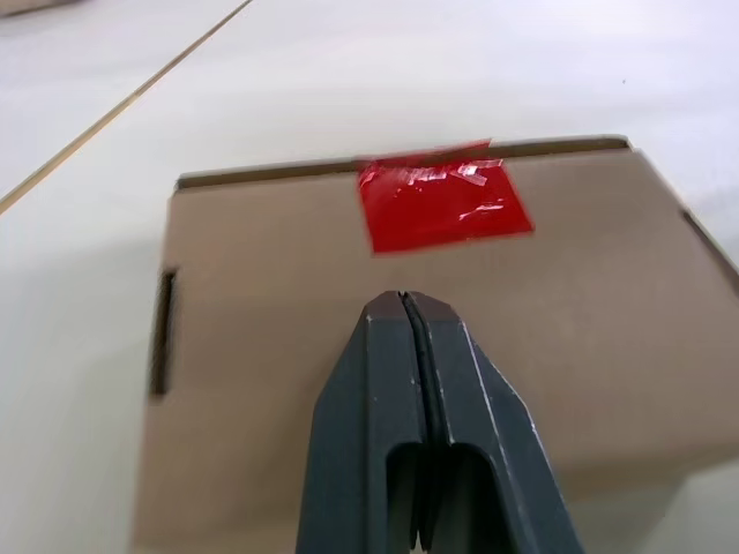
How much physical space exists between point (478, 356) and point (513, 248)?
2.10 inches

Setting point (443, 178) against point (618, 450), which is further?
point (443, 178)

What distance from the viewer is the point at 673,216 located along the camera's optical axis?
0.397 feet

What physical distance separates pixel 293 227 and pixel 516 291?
57mm

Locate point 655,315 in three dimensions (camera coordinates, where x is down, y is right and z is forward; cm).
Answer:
(0.9, 6.7, 10.6)

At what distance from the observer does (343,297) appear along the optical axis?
0.11 meters

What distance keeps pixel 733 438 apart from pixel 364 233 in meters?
0.09

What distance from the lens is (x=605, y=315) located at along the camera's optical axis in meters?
0.11

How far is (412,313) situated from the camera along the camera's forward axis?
0.08 metres

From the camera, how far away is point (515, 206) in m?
0.12

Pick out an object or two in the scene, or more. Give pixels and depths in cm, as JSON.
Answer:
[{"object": "tape", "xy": [442, 201], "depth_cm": 12.0}]

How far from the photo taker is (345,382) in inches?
2.58

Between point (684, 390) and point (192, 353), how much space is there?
0.346 ft

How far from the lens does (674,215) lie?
12.1 cm

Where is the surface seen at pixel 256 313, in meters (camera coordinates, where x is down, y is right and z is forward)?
(0.008, -0.026, 0.104)

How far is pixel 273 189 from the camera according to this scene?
0.12 m
